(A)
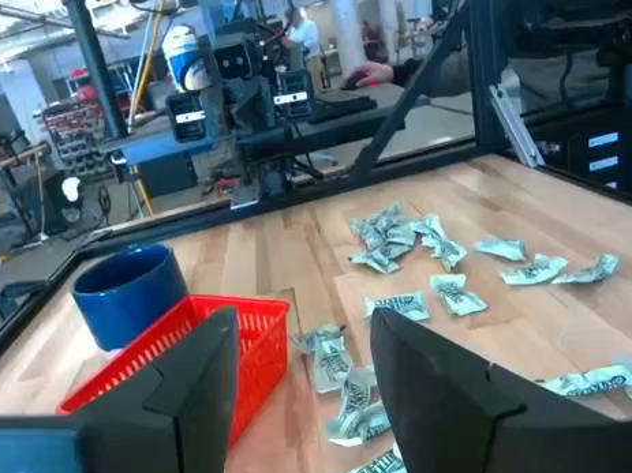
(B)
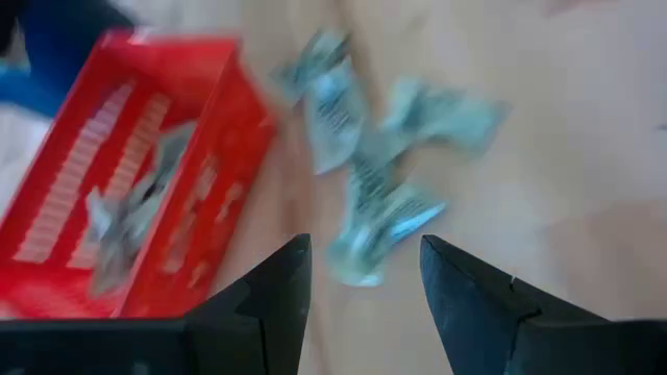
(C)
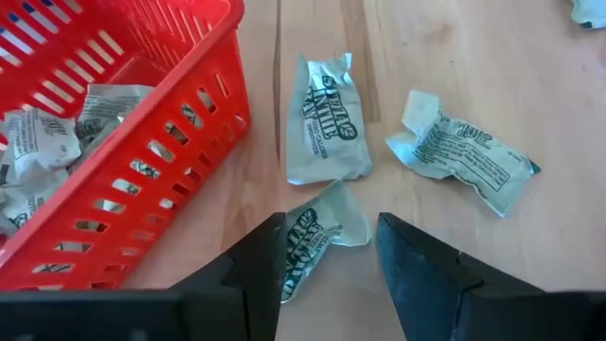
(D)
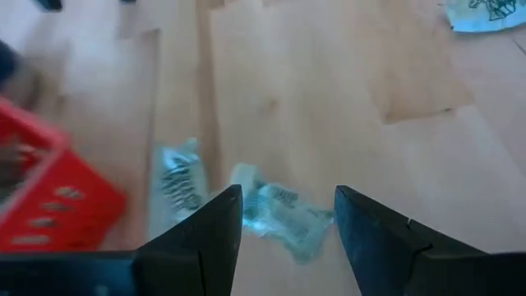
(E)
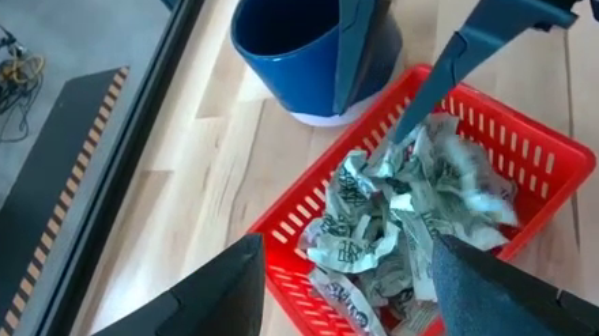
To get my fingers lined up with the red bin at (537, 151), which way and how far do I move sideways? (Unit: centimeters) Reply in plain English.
The lateral move that lines the hand up with the red bin at (537, 151) is 10.1 cm right.
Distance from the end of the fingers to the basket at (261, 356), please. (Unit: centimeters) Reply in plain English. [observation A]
The separation between the fingertips and the basket at (261, 356) measures 23.2 cm.
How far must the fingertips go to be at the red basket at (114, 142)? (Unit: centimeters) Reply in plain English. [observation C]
The red basket at (114, 142) is located 7.2 cm from the end effector's fingertips.
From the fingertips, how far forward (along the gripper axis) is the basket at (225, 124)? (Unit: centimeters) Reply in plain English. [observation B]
The fingertips would draw even with the basket at (225, 124) after a forward move of 5.9 cm.
